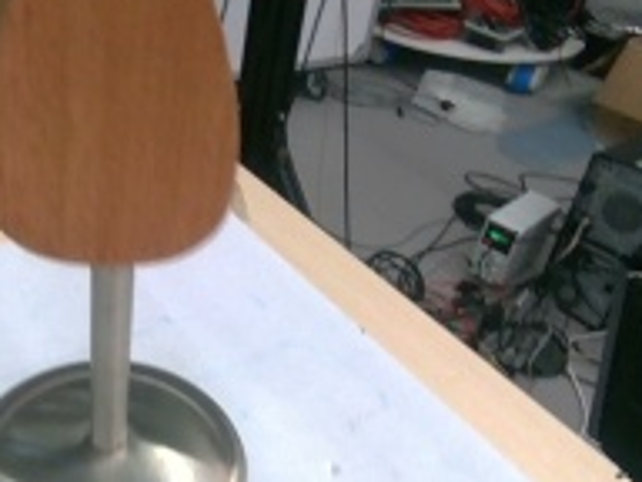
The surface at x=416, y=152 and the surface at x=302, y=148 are 346 millimetres apart.
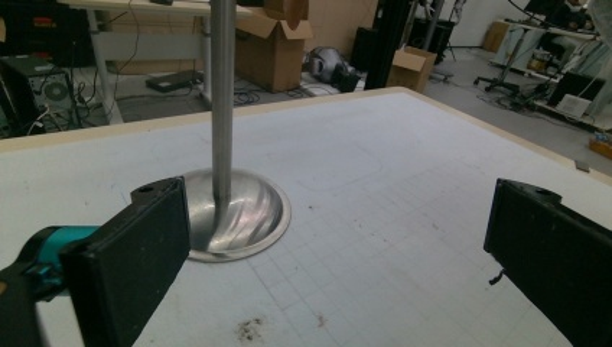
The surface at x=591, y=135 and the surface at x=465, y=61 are 2287 millimetres apart.
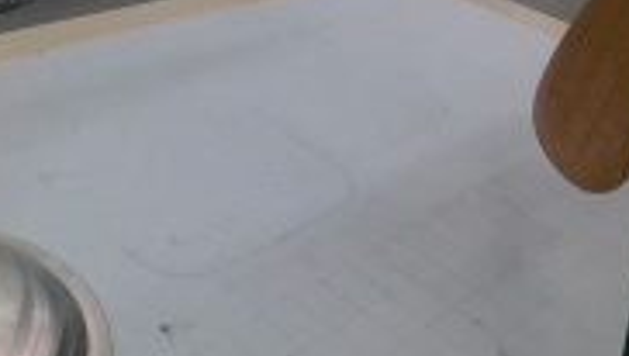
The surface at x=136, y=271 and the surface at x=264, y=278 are 59 millimetres apart.
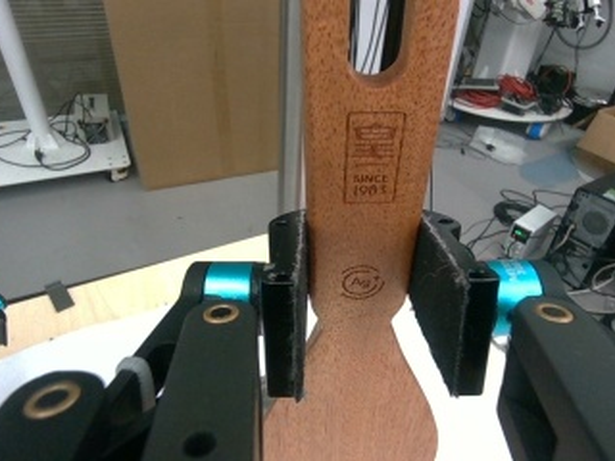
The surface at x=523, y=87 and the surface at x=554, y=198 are 886 millimetres apart.
